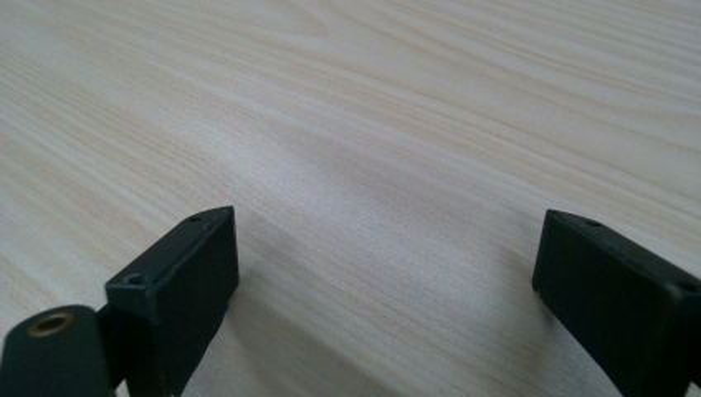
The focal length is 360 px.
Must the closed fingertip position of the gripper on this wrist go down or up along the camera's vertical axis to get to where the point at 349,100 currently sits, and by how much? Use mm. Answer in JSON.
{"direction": "up", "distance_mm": 43}

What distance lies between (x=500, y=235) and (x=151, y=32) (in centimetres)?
16.2

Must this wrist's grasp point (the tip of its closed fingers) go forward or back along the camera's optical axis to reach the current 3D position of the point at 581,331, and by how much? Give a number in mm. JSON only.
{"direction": "back", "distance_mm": 38}

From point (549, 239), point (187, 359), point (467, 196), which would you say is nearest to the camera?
point (187, 359)

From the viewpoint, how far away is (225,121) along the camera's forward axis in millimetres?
130

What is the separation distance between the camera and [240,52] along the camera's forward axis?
0.485ft

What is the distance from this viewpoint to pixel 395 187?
118mm

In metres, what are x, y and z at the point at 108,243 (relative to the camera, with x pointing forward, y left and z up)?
(0.109, 0.074, -0.014)

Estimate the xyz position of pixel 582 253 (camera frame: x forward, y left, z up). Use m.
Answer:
(0.073, -0.048, -0.011)

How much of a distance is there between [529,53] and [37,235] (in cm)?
18.7

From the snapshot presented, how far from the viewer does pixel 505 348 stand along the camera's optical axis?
9.5cm

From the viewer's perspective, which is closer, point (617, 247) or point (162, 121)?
point (617, 247)

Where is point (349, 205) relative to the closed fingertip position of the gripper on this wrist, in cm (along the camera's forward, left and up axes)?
(0.2, 0.9, 0.4)

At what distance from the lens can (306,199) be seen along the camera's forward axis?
0.380ft

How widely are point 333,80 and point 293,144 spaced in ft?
0.110

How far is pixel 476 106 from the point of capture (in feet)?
0.437

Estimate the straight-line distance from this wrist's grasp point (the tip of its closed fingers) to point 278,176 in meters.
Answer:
0.036

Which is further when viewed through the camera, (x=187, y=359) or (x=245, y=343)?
(x=245, y=343)

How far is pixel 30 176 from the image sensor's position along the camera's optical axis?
12.0 cm

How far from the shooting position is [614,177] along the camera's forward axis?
0.387 ft

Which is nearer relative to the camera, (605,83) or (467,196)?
(467,196)

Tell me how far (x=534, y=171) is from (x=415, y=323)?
6.5 centimetres

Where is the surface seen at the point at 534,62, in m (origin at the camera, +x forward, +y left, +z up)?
(0.144, -0.075, 0.055)

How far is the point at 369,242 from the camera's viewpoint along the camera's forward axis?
0.357 ft

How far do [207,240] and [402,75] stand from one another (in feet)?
0.341

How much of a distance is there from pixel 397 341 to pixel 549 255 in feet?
0.143

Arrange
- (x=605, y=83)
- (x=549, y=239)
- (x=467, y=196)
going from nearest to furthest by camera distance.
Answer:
(x=549, y=239), (x=467, y=196), (x=605, y=83)
